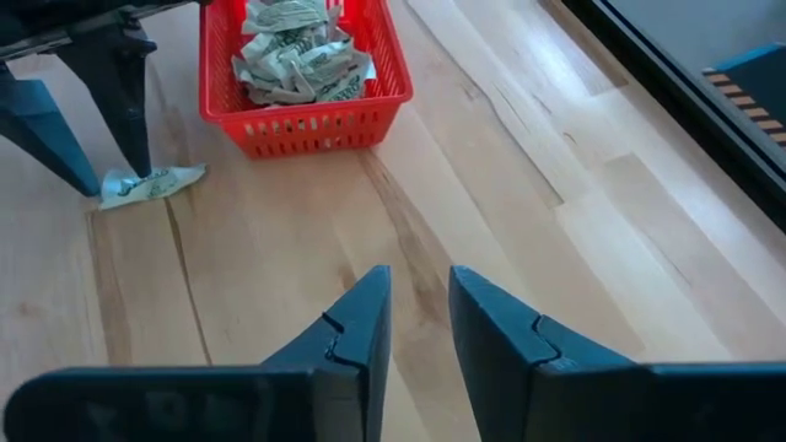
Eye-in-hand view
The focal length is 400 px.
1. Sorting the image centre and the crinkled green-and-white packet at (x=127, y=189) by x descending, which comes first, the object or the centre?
the centre
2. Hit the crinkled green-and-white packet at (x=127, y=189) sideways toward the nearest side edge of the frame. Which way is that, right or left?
left
